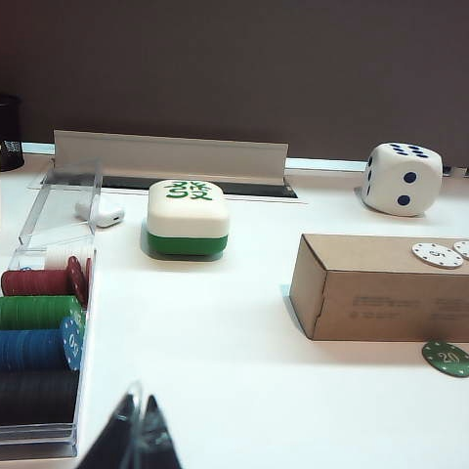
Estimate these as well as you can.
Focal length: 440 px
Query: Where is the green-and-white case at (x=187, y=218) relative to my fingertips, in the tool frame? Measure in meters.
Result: right: 0.012 m, down: 0.120 m and forward: 0.332 m
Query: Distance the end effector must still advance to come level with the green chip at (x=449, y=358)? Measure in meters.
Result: ~0.202 m
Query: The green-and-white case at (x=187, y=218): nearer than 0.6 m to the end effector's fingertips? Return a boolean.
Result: true
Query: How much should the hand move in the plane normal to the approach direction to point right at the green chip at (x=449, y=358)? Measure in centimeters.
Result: right: 22.2 cm and down: 17.9 cm
